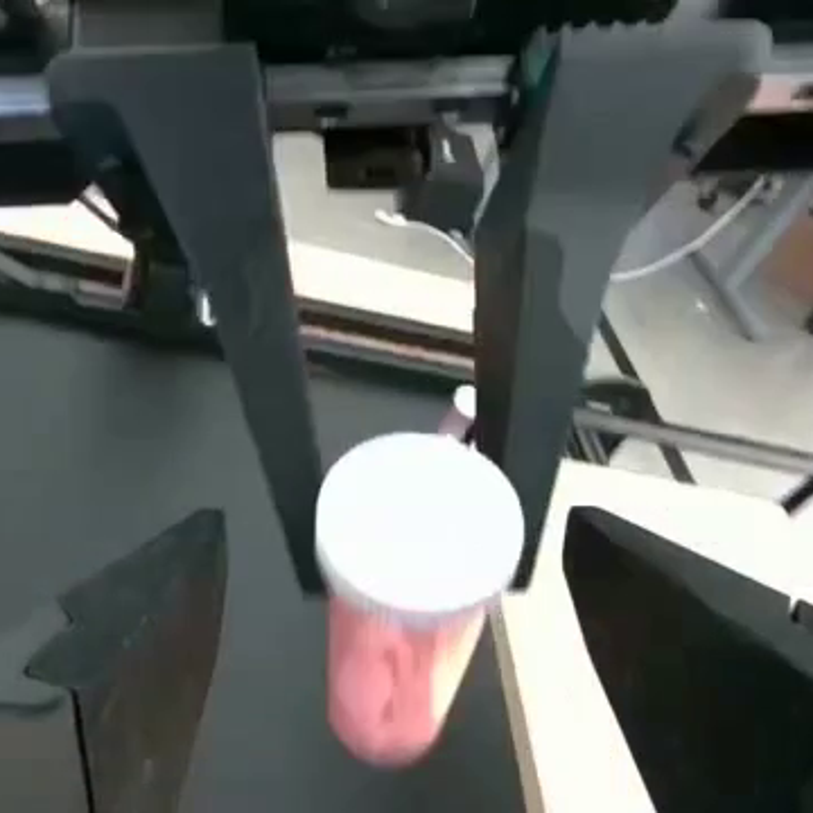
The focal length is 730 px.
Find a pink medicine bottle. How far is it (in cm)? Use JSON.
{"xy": [418, 509], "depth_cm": 9.8}
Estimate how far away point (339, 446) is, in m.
0.56
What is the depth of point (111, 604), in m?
0.07
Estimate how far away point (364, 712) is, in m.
0.12
